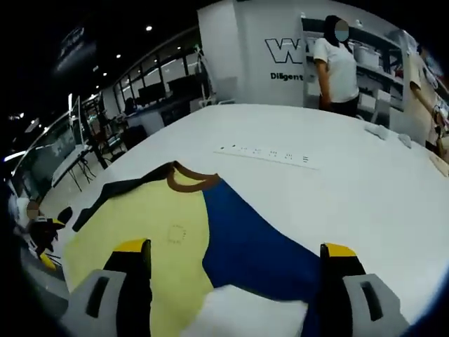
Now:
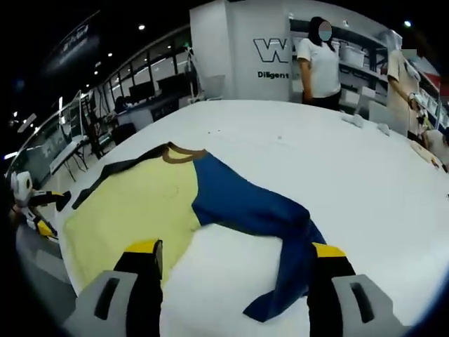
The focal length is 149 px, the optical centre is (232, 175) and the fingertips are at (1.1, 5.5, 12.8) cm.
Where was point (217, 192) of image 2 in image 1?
[232, 237]
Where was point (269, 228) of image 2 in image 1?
[292, 292]
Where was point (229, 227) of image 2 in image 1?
[247, 290]
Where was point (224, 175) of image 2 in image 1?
[241, 213]
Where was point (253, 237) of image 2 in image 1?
[275, 302]
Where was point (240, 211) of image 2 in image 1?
[260, 268]
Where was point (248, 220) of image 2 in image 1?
[269, 280]
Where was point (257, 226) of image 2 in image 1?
[279, 289]
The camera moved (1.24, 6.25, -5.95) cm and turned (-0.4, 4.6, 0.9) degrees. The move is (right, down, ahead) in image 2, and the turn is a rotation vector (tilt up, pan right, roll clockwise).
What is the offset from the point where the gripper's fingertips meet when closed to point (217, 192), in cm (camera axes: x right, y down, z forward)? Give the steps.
Same point in image 1: (232, 237)
Lens distortion: too large to triangulate
Depth ≈ 25.4 cm
Right of the camera ≈ -2.7 cm
Down from the camera ≈ 2.8 cm
From the fingertips = (right, down, depth) − fingertips = (-2.7, 2.8, 25.4) − (1.1, 5.5, 12.8) = (-3.8, -2.7, 12.6) cm
Is that point where the fingertips would close? no
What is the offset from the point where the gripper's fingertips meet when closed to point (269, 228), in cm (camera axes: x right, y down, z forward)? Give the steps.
Same point in image 1: (292, 292)
Lens distortion: too large to triangulate
Depth ≈ 19.0 cm
Right of the camera ≈ 5.0 cm
Down from the camera ≈ 7.2 cm
From the fingertips = (right, down, depth) − fingertips = (5.0, 7.2, 19.0) − (1.1, 5.5, 12.8) = (3.9, 1.7, 6.2) cm
Is that point where the fingertips would close? no
